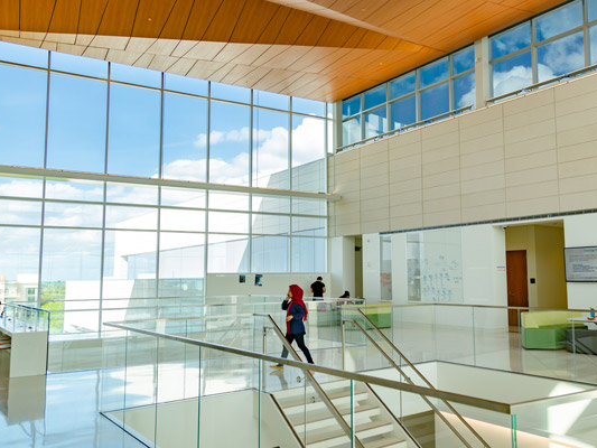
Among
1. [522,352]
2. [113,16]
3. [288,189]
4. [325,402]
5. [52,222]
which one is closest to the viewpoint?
[325,402]

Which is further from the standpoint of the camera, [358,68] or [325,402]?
[358,68]

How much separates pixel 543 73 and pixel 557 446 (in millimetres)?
12829

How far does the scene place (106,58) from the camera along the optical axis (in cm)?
1496

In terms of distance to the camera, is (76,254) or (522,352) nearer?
(522,352)

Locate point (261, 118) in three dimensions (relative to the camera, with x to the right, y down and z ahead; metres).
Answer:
(-1.35, -3.85, 19.20)

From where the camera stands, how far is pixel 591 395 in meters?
2.53

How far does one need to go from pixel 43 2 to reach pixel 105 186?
6072mm

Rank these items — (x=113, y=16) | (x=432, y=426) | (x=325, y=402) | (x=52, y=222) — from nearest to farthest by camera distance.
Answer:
(x=432, y=426) < (x=325, y=402) < (x=113, y=16) < (x=52, y=222)

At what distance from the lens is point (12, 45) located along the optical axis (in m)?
14.9

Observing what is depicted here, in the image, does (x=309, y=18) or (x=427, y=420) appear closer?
(x=427, y=420)

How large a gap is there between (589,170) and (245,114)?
11233mm

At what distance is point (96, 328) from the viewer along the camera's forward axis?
11.5 metres

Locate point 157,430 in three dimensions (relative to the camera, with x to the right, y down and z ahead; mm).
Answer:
(-1328, 1944, 4957)

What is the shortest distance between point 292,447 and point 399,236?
13570mm

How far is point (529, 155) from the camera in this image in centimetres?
1319

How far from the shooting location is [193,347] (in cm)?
478

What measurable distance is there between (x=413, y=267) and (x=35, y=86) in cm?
1244

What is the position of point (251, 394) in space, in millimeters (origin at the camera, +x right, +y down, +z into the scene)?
(-537, 1948, 6021)

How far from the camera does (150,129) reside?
55.6 ft

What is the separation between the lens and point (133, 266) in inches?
642

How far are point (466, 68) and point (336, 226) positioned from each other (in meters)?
7.36

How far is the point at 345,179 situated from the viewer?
1940cm
